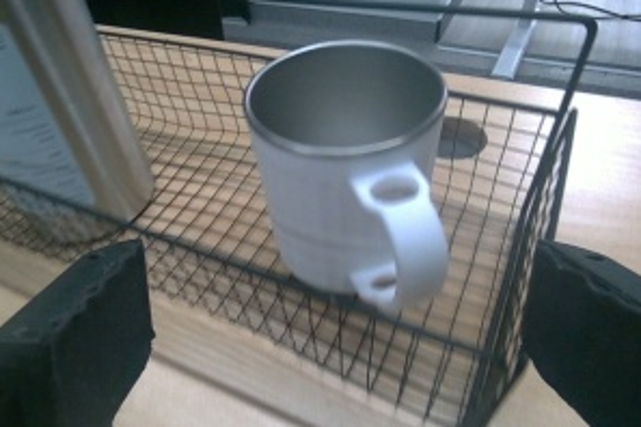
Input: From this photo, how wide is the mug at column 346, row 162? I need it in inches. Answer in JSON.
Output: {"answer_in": 2.8}
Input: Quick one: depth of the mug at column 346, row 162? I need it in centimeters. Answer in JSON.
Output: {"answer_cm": 17.7}
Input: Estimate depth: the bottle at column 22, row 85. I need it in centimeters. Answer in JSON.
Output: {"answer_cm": 22.2}
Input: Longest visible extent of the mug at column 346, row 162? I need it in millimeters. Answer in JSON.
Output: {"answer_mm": 122}
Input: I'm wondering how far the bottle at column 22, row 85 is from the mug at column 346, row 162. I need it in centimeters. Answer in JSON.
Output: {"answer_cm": 16.2}
